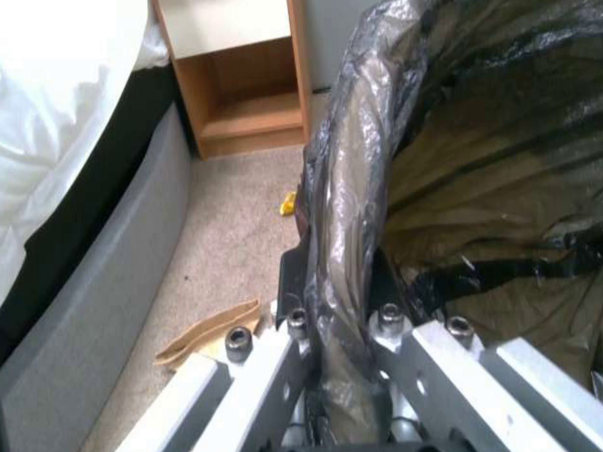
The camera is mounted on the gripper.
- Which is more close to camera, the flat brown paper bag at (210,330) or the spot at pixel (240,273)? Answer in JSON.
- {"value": "flat brown paper bag at (210,330)"}
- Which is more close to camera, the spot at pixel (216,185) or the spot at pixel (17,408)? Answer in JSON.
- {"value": "spot at pixel (17,408)"}
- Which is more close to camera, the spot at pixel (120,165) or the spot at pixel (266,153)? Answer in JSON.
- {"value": "spot at pixel (120,165)"}
